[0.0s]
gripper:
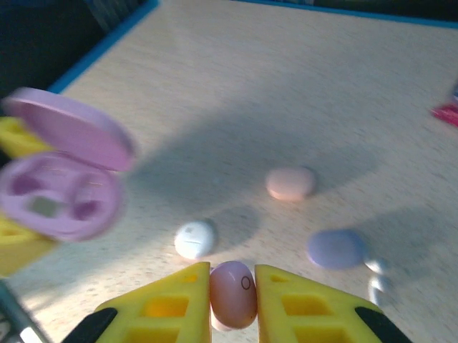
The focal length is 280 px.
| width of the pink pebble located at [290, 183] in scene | 43 mm |
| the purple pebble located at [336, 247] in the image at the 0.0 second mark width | 41 mm |
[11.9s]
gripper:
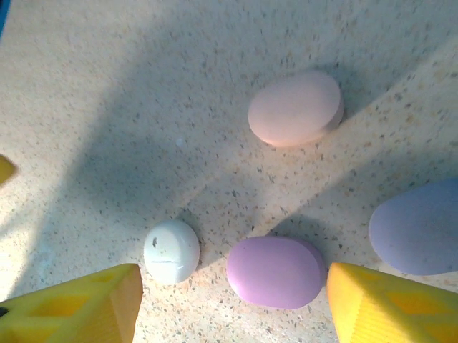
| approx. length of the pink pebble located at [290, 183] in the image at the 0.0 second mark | 61 mm |
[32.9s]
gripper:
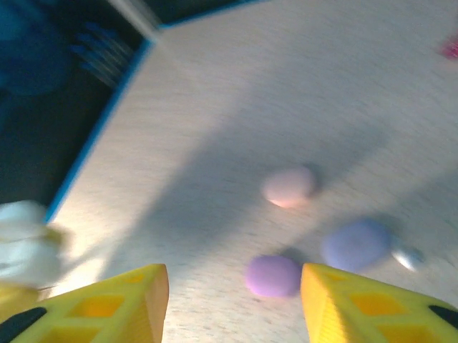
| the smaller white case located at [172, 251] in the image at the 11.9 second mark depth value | 207 mm |
